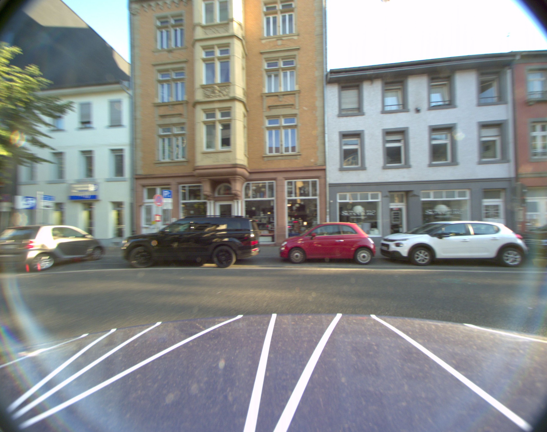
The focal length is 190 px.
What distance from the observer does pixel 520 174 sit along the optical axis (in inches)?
385

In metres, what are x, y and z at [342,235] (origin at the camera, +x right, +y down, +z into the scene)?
(2.41, 0.61, 6.80)

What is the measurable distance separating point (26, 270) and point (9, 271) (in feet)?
1.80

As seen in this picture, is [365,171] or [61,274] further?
[365,171]

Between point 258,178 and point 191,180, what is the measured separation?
413cm

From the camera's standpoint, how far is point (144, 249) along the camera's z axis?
632cm

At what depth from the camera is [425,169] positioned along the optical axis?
33.7 ft

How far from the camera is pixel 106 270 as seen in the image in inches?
267

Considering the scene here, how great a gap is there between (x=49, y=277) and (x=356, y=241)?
1008 centimetres

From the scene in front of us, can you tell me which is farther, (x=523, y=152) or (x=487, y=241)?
(x=523, y=152)

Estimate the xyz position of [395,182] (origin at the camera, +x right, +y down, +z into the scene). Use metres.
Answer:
(6.56, -1.94, 10.43)

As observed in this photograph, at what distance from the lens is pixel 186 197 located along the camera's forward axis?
11.8 meters

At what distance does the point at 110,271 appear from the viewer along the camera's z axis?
6627 mm

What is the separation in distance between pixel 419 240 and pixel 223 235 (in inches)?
255

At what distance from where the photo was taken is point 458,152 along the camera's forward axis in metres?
10.1

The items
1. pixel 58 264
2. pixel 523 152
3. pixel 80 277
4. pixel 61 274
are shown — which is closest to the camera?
pixel 80 277

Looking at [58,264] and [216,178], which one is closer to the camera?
[58,264]

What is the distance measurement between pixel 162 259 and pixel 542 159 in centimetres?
1831

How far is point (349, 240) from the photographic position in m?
6.73

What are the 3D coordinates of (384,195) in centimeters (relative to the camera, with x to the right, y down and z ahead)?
(601, -125, 1048)

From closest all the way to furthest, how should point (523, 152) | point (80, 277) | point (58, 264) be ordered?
1. point (80, 277)
2. point (58, 264)
3. point (523, 152)

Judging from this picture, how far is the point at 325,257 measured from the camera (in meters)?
6.75

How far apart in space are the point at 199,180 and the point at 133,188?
5019 millimetres
